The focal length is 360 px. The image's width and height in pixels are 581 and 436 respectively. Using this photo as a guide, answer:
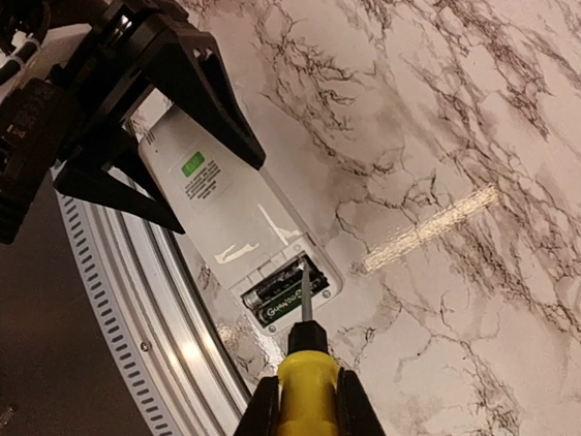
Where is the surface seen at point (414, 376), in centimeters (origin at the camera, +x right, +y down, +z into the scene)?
(11.3, 14.7, 29.4)

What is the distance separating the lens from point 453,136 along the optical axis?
312 millimetres

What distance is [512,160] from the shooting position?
0.979 feet

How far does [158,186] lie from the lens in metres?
0.190

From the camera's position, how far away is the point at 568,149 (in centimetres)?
28.8

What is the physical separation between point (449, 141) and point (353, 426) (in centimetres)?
30.4

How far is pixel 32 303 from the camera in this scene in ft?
1.234

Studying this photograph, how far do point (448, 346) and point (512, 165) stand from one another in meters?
0.183

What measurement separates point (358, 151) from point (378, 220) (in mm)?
68

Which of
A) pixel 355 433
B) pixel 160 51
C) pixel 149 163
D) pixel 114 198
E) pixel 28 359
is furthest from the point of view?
pixel 28 359

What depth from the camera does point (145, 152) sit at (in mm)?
191

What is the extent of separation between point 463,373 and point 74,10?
39.1 centimetres

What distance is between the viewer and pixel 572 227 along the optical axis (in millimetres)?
279

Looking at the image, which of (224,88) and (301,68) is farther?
(301,68)

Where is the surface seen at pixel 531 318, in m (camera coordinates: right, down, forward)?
(0.230, 0.098, 0.279)

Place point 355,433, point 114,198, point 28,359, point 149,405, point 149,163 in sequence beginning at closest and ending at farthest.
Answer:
point 355,433, point 114,198, point 149,163, point 149,405, point 28,359

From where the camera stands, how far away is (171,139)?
0.610 ft

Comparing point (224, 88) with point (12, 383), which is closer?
point (224, 88)

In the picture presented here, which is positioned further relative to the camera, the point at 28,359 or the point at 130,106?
the point at 28,359

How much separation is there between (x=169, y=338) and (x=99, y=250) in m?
0.127

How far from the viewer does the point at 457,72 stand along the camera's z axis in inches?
12.49

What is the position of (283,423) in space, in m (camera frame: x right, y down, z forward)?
(-0.002, 0.049, 0.076)

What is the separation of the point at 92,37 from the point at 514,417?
438mm
